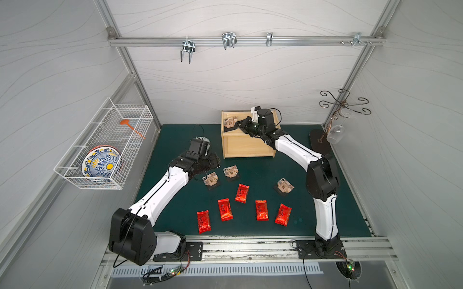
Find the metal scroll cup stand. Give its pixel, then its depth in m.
(324, 104), 0.877 m
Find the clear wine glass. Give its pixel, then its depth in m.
(335, 130), 0.918 m
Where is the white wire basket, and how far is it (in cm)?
(121, 131), 77.4 cm
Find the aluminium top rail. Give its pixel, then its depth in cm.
(123, 42), 80.5 cm
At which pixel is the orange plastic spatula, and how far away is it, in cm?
(124, 121), 79.9 cm
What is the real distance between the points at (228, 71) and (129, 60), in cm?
50.0
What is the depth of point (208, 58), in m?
0.899
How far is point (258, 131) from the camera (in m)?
0.788
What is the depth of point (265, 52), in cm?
89.7
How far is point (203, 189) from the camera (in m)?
0.948
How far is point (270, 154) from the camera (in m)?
1.059
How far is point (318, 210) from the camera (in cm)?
61.9
